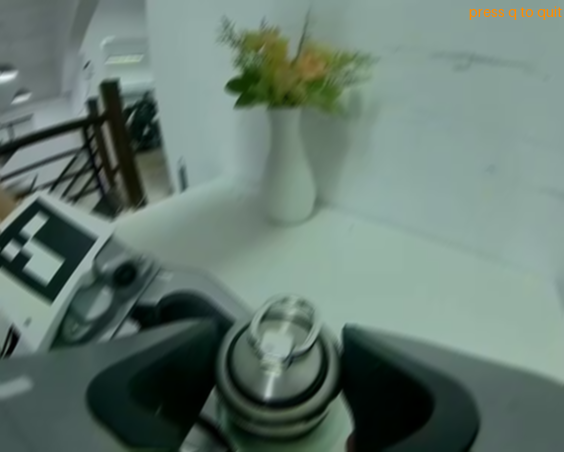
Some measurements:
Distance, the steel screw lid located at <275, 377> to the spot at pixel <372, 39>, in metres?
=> 0.416
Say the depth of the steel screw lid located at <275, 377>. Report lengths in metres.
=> 0.075
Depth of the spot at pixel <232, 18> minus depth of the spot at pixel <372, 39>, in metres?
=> 0.127
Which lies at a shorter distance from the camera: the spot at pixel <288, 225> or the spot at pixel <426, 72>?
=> spot at pixel <426, 72>
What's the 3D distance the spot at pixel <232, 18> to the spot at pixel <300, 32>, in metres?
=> 0.200
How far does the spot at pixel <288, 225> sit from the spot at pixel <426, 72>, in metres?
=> 0.333
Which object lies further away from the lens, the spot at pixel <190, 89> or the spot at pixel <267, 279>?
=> spot at pixel <190, 89>
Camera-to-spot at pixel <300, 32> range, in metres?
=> 0.333
